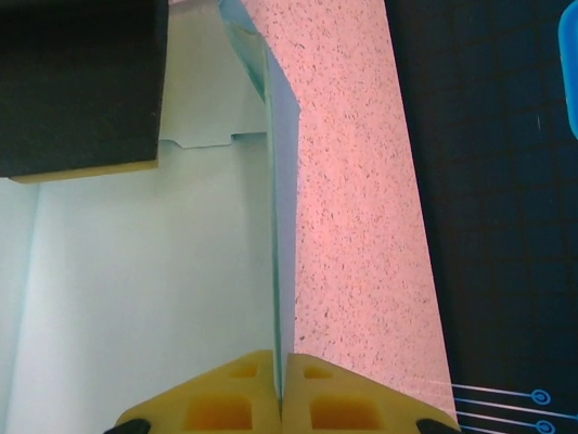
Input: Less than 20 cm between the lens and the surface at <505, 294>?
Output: no
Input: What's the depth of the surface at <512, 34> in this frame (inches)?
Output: about 16 in
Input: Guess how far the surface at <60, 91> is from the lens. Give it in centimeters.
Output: about 7 cm
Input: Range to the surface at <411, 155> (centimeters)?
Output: about 46 cm
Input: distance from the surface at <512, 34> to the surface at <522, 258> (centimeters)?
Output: about 22 cm
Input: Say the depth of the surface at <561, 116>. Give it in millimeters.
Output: about 398 mm
